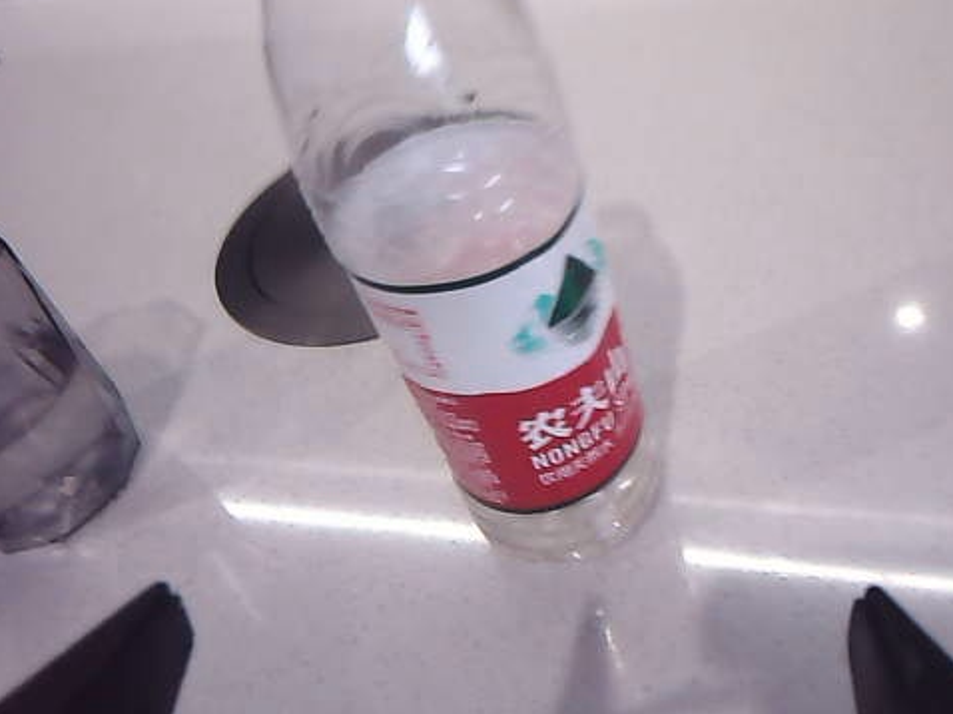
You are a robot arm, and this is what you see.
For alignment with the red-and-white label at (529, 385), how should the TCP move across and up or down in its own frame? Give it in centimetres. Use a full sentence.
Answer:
Aligning the claw with the red-and-white label at (529, 385) in the gripper's frame takes 1.3 centimetres to the left and 6.2 centimetres down.
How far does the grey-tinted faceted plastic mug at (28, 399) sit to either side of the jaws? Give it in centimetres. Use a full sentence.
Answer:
The left-right offset of the grey-tinted faceted plastic mug at (28, 399) with respect to the end effector is 19.3 centimetres to the left.
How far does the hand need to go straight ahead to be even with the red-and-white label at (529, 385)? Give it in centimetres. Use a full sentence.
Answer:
Counting only the direction the gripper points, the red-and-white label at (529, 385) is ahead of the jaw tips by 11.5 centimetres.
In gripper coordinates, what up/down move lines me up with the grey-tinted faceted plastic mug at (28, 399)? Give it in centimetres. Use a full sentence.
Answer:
The up/down move of the end effector in its own frame that lines it up with the grey-tinted faceted plastic mug at (28, 399) is 12.0 centimetres down.
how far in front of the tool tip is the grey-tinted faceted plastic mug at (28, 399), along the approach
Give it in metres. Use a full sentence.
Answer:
Only counting the approach direction, the grey-tinted faceted plastic mug at (28, 399) is forward of the fingertip plane by 0.176 metres.
